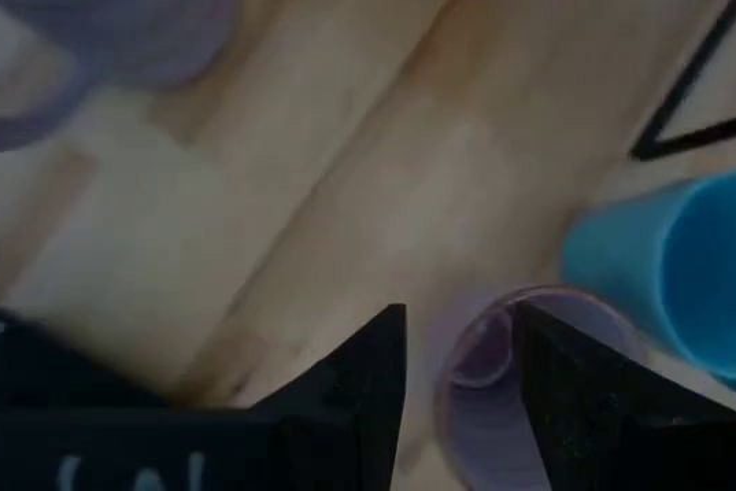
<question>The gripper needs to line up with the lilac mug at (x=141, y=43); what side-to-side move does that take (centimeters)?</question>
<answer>Left: 12.3 centimeters.</answer>
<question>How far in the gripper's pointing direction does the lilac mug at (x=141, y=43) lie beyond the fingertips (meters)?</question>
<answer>0.095 meters.</answer>
